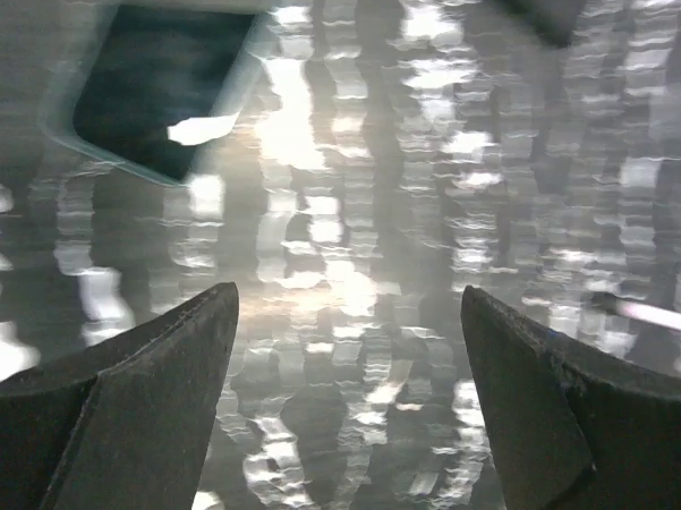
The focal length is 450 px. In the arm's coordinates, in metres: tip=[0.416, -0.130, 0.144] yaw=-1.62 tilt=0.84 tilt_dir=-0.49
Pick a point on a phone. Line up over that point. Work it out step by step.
Phone: at (162, 79)
Spot straight below the gripper: (257, 245)
Error right in the picture ~ -0.048 m
Error up in the picture ~ 0.090 m
Picture right, in the arm's axes = (cos(yaw), sin(yaw)) = (cos(-1.62), sin(-1.62)) = (-0.049, -0.999)
Picture up, in the arm's axes = (-sin(yaw), cos(yaw)) = (0.999, -0.049)
Move = error right * picture right + error up * picture up = -0.048 * (-0.049, -0.999) + 0.090 * (0.999, -0.049) = (0.092, 0.044) m
New position = tip + move = (0.416, -0.130) + (0.092, 0.044) = (0.508, -0.086) m
Distance to move = sqrt(0.092**2 + 0.044**2) = 0.102 m
Lined up to begin with (within 0.02 m)? 0.102 >= 0.02, so no
